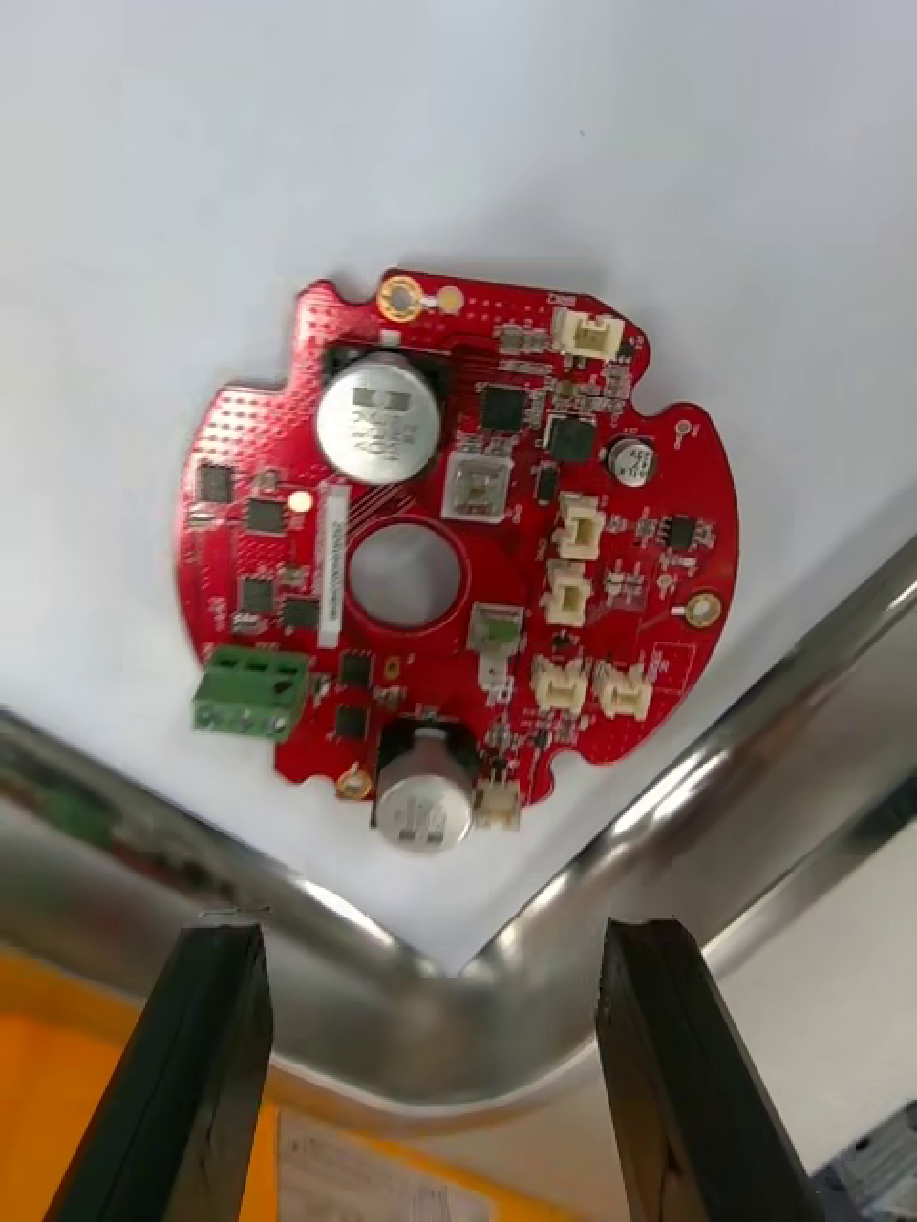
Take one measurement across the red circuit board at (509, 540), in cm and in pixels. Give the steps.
True size ~ 9.0 cm
Edge pixels: (180, 508), (737, 563)
Apparent size = sqrt((737 - 180)**2 + (563 - 508)**2) = 560 px
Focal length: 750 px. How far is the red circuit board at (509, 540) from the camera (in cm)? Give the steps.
Depth = focal length * true size / apparent size = 750 * 9.0 / 560 = 12.1 cm
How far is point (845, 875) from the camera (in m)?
0.136
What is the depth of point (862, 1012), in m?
0.210
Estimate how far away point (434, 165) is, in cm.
10.5
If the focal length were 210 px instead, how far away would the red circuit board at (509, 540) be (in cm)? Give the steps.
Depth = focal length * true size / apparent size = 210 * 9.0 / 560 = 3.4 cm
